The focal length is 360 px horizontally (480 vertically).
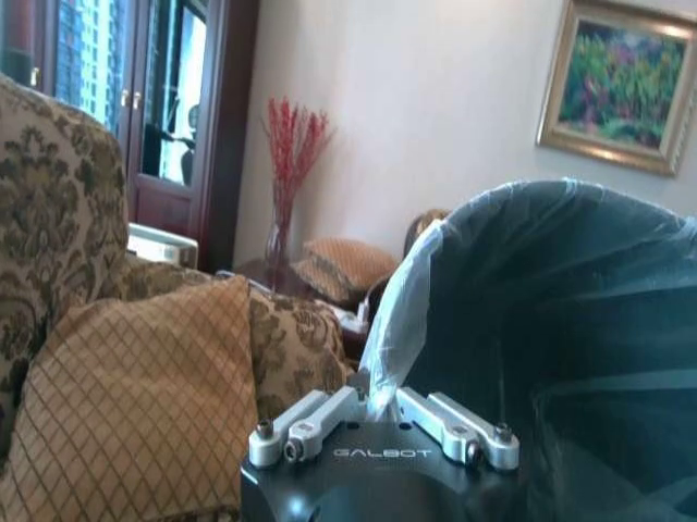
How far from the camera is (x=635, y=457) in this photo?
8.96 inches

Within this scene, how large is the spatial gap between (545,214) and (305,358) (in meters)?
0.704

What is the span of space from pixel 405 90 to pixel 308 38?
62.9cm

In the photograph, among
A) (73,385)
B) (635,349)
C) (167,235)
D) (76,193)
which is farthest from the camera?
(167,235)

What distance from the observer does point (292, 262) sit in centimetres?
207.0

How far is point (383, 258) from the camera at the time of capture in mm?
1858

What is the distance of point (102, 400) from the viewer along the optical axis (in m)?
0.610

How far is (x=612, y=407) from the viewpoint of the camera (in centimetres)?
23.4

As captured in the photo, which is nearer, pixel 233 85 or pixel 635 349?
pixel 635 349

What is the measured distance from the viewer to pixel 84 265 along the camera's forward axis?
794 mm

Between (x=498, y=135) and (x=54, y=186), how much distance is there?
2.039 metres

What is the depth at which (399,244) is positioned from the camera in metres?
2.149

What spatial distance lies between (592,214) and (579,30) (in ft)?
7.589

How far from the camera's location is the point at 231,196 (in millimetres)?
2088

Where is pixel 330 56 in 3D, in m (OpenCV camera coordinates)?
(-0.141, -0.927, 2.111)

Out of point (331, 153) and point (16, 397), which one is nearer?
point (16, 397)

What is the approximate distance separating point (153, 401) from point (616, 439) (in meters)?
0.681

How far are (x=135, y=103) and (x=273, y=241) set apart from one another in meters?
0.888

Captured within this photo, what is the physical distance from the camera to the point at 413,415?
14.3 cm

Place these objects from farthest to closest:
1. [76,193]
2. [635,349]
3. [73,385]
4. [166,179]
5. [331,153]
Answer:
[331,153], [166,179], [76,193], [73,385], [635,349]

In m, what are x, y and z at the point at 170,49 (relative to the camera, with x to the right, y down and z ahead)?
(-0.987, -0.856, 1.881)

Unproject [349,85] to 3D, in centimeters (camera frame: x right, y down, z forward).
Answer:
(-3.0, -79.6, 211.5)

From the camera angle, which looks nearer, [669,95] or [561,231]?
[561,231]
